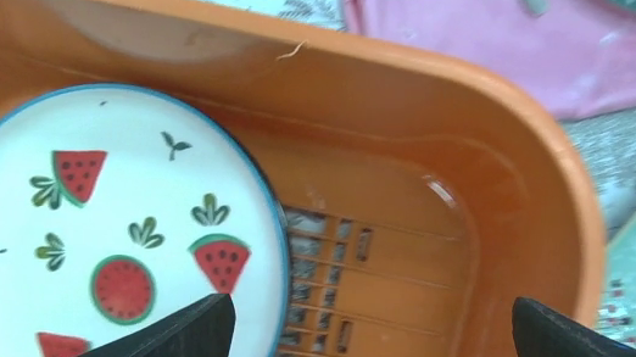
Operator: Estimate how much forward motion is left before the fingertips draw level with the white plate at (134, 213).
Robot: approx. 3.6 inches
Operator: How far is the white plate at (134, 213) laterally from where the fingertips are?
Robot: left: 4.9 inches
